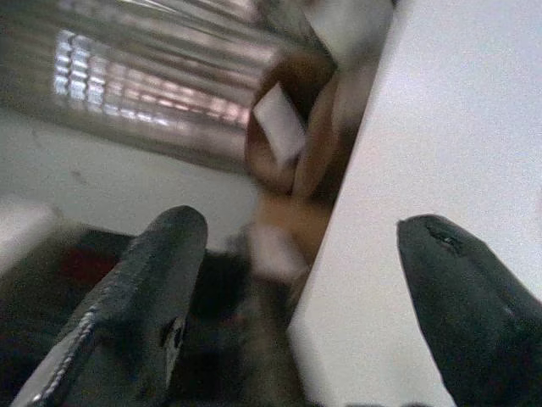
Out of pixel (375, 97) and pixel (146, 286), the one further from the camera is pixel (375, 97).
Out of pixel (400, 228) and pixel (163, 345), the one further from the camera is pixel (400, 228).
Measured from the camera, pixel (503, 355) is 6.3 cm away.
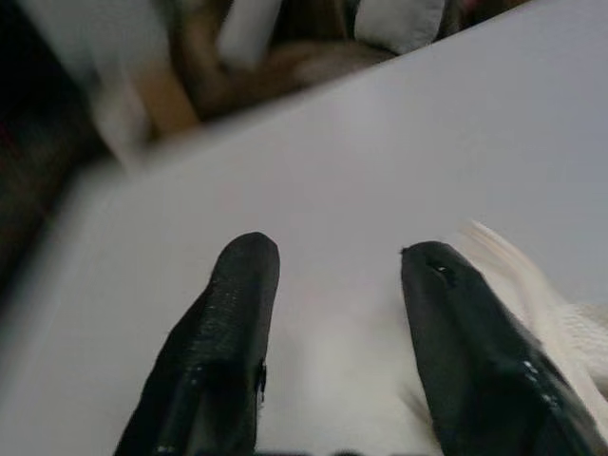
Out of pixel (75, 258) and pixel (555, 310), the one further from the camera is pixel (75, 258).
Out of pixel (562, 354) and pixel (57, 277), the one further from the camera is pixel (57, 277).
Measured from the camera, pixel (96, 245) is 34.8 cm away.
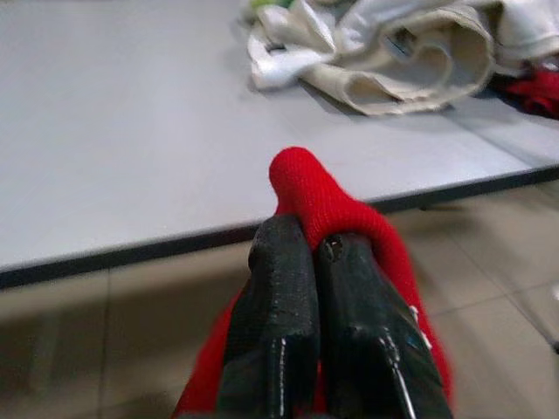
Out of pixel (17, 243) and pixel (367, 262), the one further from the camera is pixel (17, 243).
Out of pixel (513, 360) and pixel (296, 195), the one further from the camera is pixel (513, 360).
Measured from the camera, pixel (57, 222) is 19.9 cm away.
